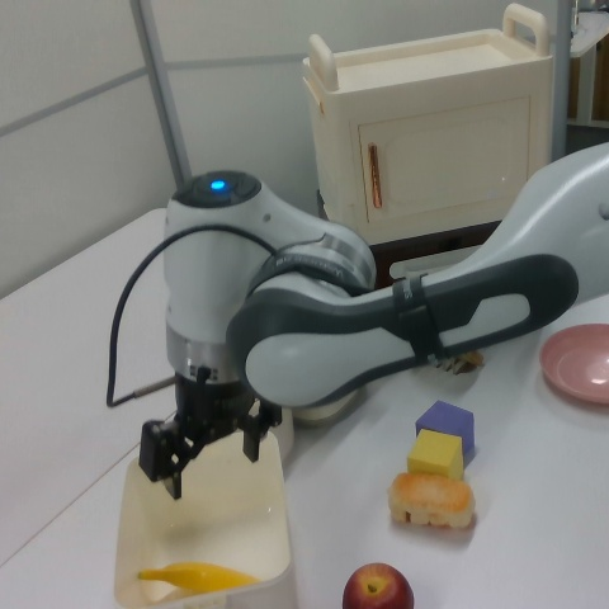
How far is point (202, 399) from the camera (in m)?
0.705
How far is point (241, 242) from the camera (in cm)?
60.7
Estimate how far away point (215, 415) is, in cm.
71.7
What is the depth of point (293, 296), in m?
0.557
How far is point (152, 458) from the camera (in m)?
0.729
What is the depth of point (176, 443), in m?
0.760
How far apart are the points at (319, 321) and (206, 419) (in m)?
0.234
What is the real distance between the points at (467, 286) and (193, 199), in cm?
22.4
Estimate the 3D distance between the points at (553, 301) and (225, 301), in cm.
26.5
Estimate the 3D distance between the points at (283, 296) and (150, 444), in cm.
26.3
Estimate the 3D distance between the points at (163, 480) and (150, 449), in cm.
5.9
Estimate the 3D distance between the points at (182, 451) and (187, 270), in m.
0.222
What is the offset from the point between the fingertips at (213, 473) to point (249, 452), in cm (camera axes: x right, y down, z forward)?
3.5, -1.9, 1.9
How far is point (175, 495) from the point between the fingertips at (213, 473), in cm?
5.0
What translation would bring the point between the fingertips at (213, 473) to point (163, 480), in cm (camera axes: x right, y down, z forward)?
-4.2, -0.3, -4.4
